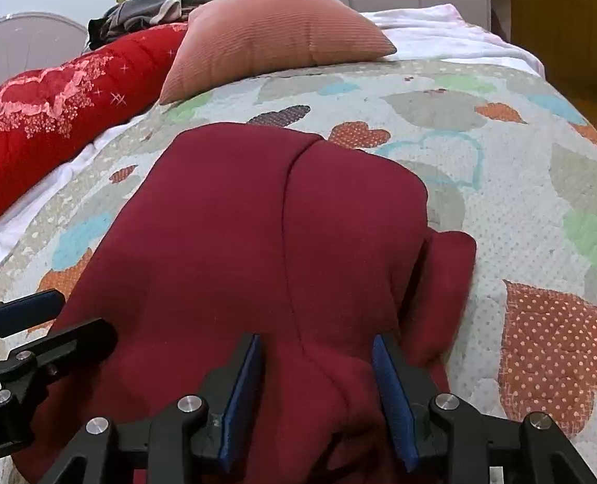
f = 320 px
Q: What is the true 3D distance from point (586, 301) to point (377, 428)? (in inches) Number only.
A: 5.7
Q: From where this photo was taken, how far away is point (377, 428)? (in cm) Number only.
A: 8.9
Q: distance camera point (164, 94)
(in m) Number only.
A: 0.475
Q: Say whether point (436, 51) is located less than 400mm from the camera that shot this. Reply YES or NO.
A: NO
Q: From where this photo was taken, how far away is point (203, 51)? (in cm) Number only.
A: 45.5
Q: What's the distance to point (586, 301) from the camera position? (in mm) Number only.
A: 124
